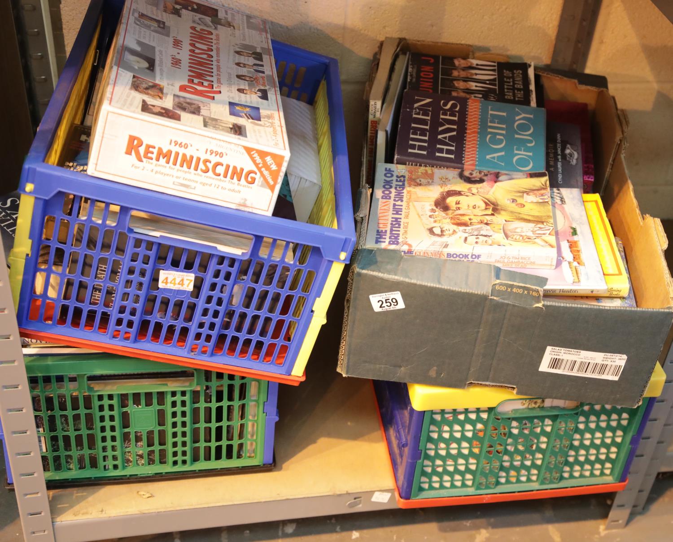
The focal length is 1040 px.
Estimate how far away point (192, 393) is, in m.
1.37
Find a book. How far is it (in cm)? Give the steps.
Position in the image: (463, 217)
Edge pixels: (371, 204), (553, 228)
Size in the image = √((553 - 371)² + (228 - 204)²) = 184 px
True size ≈ 23.9 cm
Distance = focal length · true size / size in the image = 1040 · 23.9 / 184 = 135.1 cm
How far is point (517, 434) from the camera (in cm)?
142.0
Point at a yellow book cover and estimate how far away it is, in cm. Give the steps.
Position in the image: (606, 247)
Edge pixels: (589, 193), (621, 296)
Size in the image = √((621 - 589)² + (296 - 193)²) = 108 px
True size ≈ 14.3 cm
Distance = focal length · true size / size in the image = 1040 · 14.3 / 108 = 137.7 cm
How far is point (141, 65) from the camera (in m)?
1.20
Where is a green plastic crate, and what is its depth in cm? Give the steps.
Position in the image: (505, 444)
Edge pixels: (388, 446), (636, 444)
Size in the image = √((636 - 388)² + (446 - 444)²) = 248 px
True size ≈ 34.3 cm
Distance = focal length · true size / size in the image = 1040 · 34.3 / 248 = 143.8 cm
